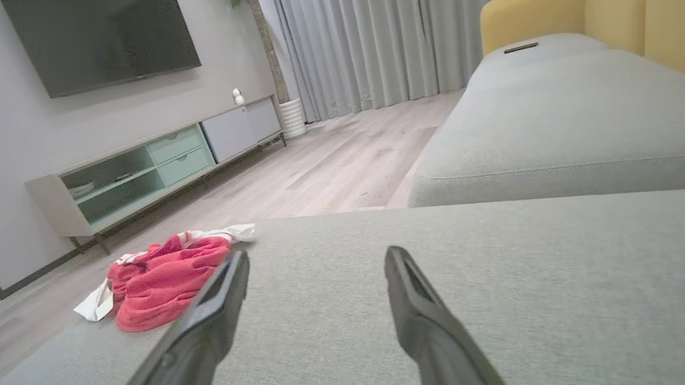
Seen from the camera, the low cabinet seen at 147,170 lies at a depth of 7 ft.
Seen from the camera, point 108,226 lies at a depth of 6 ft.
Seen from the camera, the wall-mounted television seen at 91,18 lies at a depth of 7 ft.
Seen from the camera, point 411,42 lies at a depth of 12 ft.
